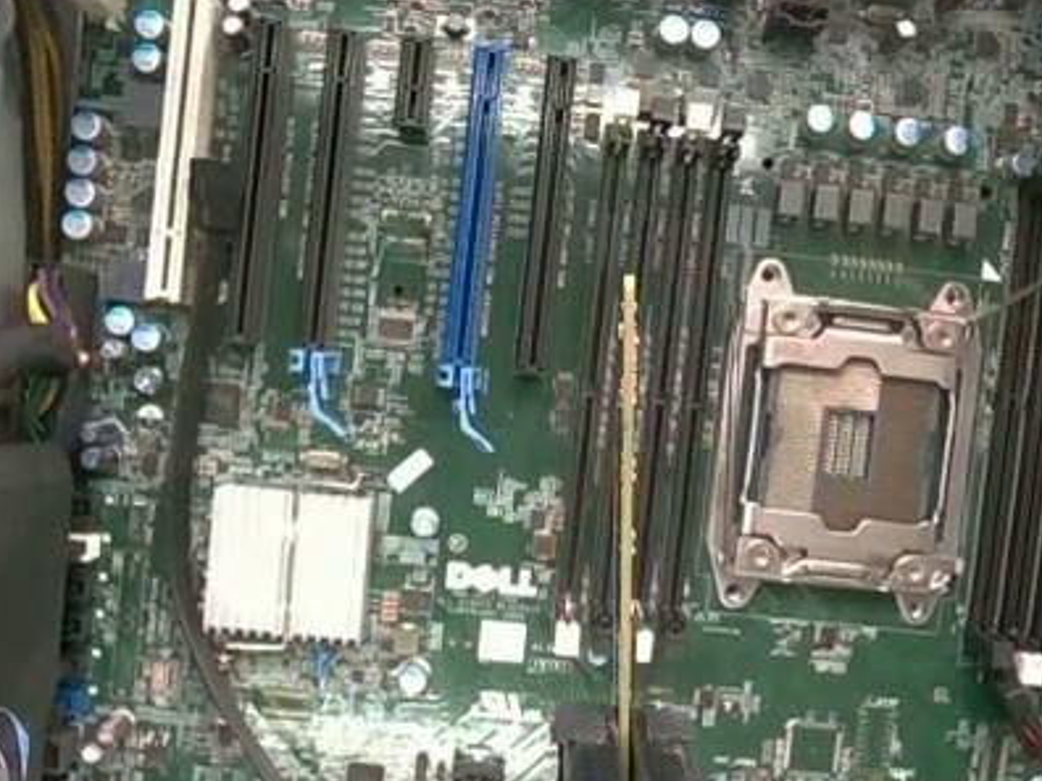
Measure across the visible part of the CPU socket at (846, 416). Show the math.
Real size ~ 8.4 cm
Edges: (831, 588), (856, 303)
Size in the image = sqrt((856 - 831)**2 + (588 - 303)**2) = 286 px
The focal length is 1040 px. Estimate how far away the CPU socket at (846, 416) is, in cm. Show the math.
Distance from the camera = focal length * real size / size in the image = 1040 * 8.4 / 286 = 30.5 cm
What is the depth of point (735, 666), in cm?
31.0
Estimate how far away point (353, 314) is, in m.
0.298
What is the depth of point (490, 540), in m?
0.303
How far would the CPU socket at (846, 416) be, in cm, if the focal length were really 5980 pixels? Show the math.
Distance from the camera = focal length * real size / size in the image = 5980 * 8.4 / 286 = 175.6 cm
